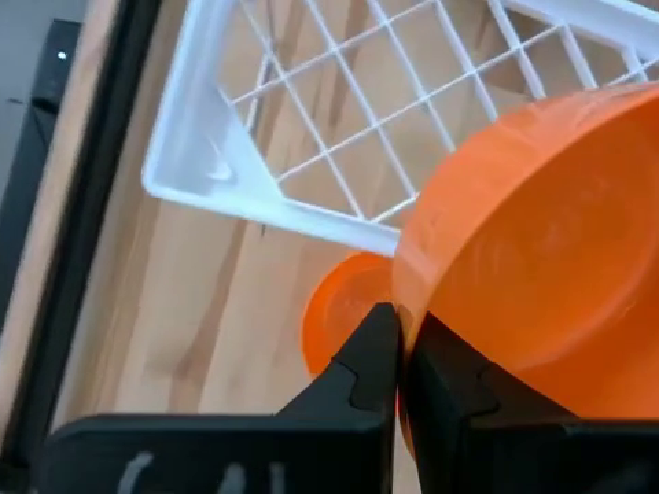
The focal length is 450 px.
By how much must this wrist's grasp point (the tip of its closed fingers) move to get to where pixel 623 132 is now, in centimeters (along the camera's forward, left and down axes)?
(0.3, -5.9, -5.1)

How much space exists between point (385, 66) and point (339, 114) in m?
0.051

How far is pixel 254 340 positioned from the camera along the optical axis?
32.8 centimetres

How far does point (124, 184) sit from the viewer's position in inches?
12.49

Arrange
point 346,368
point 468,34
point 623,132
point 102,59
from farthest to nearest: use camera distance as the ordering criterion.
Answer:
point 468,34
point 102,59
point 623,132
point 346,368

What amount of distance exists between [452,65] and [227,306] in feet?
0.814

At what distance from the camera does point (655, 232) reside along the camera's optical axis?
0.129 metres

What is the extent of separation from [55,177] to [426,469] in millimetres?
315

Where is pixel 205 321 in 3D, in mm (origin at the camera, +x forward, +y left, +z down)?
(324, 88, 54)

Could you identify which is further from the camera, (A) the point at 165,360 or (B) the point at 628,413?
(A) the point at 165,360

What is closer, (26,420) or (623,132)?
(623,132)

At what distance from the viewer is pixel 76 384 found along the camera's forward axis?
1.044 ft

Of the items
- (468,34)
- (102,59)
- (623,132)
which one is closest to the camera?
(623,132)

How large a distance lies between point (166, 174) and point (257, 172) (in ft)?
0.115

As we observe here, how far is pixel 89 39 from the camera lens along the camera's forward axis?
30.9 cm

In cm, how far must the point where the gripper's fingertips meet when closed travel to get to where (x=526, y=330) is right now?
5.6

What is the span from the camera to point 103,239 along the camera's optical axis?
31.7 cm

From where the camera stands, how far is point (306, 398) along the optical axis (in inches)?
2.44

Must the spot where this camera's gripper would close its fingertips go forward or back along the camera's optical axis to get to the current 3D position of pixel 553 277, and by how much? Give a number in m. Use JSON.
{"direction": "forward", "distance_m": 0.026}

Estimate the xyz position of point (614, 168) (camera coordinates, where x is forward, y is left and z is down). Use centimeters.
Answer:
(11.8, -8.0, -2.2)

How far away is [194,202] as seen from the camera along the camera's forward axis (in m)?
0.181

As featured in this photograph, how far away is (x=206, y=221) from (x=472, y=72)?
0.758ft

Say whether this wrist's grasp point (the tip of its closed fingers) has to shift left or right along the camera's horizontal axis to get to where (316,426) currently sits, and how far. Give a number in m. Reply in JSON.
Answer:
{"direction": "left", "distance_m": 0.020}

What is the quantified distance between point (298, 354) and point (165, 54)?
0.232m

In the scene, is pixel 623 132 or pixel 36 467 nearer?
pixel 623 132

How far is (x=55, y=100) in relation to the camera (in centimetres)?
61.3

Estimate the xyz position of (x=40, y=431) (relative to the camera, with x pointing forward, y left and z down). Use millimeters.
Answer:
(314, 196, 126)
